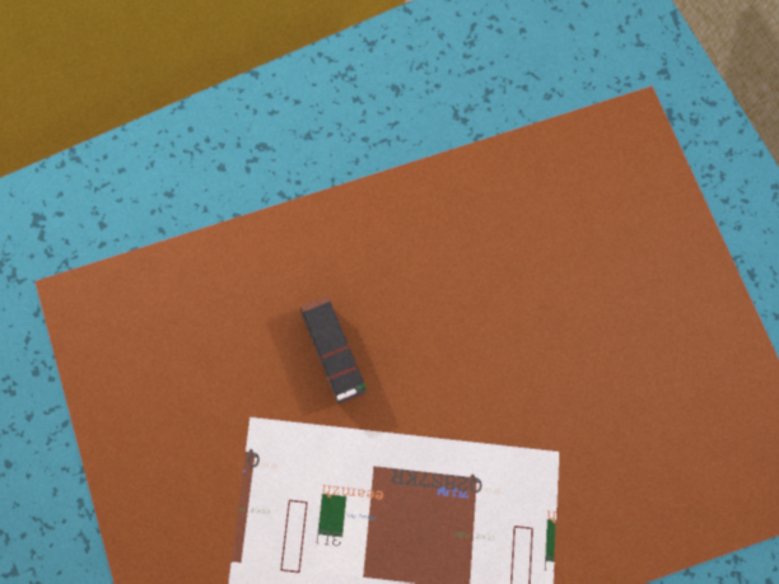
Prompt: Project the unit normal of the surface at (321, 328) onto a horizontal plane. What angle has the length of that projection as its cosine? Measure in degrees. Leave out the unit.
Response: 90

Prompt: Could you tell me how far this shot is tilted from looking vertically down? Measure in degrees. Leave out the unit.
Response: 14

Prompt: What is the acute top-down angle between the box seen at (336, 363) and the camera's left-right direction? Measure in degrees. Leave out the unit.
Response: 67

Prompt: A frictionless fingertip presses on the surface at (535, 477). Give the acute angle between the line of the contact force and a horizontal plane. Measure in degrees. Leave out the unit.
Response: 90

